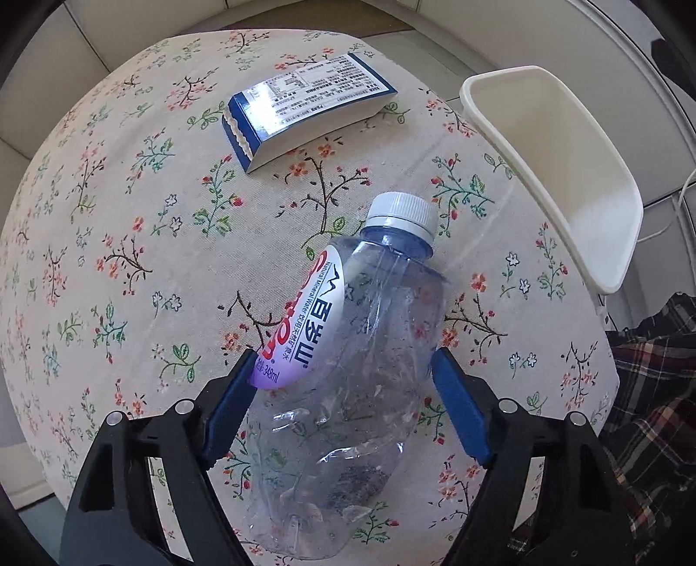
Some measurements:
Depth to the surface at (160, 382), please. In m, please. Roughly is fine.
Somewhere near 0.12m.
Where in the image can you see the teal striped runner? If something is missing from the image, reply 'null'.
null
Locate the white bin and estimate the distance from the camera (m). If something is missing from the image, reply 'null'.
(566, 182), 0.28m
